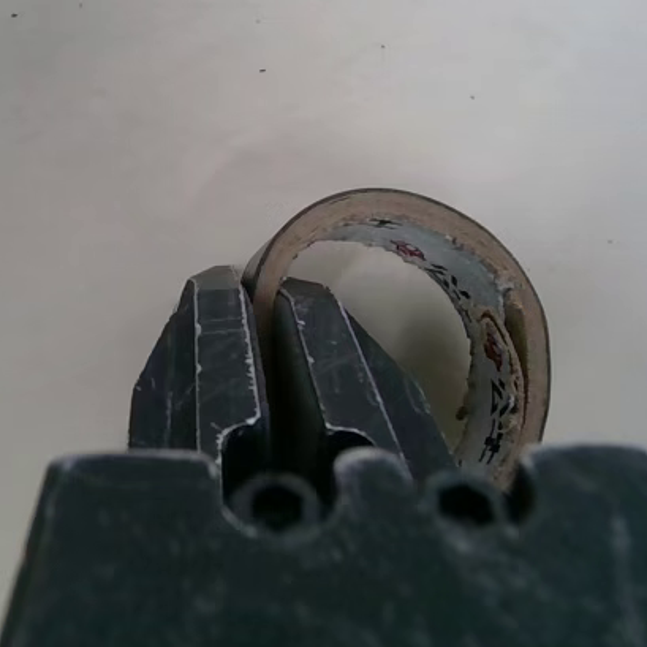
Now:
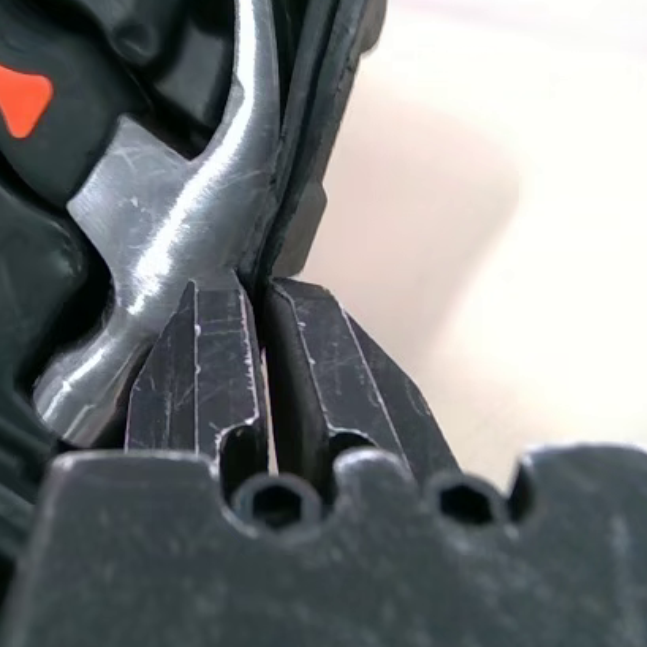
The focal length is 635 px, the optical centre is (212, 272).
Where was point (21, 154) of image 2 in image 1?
out of view
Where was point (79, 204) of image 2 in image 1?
out of view
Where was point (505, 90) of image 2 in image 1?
out of view
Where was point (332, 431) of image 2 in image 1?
on the gripper
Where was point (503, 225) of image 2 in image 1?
out of view
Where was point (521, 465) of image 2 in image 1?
on the gripper
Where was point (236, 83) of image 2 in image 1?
out of view
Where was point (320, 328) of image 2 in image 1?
on the gripper
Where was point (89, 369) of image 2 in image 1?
out of view
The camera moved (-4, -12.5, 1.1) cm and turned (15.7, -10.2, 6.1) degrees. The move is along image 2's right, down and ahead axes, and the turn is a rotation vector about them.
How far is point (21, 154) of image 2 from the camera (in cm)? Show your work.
Match in image 1: out of view, so can't triangulate
Estimated depth: about 8.9 cm
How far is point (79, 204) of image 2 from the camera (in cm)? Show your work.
Match in image 1: out of view, so can't triangulate
Estimated depth: about 9.1 cm
